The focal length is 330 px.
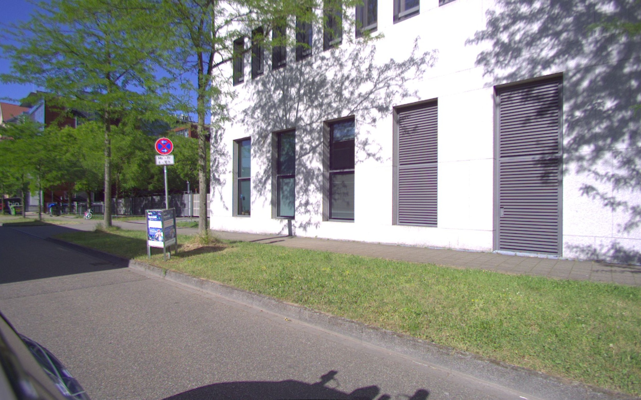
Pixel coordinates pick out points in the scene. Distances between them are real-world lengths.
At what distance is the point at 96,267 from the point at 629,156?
41.5 feet

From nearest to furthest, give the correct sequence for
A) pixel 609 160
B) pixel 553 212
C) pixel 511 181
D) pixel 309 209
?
pixel 609 160
pixel 553 212
pixel 511 181
pixel 309 209

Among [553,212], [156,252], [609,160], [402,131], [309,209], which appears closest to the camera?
[609,160]

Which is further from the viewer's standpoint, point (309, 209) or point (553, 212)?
point (309, 209)

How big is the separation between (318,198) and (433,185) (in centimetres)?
444

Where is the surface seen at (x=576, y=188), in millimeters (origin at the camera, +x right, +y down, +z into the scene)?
(6024, -229, 7680)

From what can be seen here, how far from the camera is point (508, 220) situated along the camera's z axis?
8860mm

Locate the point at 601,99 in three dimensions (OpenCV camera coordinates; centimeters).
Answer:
(639, -216, 743)

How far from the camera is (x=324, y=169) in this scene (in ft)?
42.4

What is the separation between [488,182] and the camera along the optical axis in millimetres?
8908

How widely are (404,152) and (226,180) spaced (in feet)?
32.0

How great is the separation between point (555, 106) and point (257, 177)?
37.1ft

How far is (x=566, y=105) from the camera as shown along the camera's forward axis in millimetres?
7835

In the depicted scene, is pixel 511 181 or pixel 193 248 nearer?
pixel 511 181

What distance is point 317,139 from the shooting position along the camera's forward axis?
510 inches

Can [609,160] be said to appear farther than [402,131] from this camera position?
No

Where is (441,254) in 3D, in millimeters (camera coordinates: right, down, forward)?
(3279, 1405, 8642)

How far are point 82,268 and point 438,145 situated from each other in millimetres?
10192

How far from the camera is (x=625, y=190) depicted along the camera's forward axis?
23.4ft

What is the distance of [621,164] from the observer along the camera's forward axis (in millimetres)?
7180

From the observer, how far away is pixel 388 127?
1093cm

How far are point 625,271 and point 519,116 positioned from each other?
429 centimetres

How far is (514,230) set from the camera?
8738 millimetres
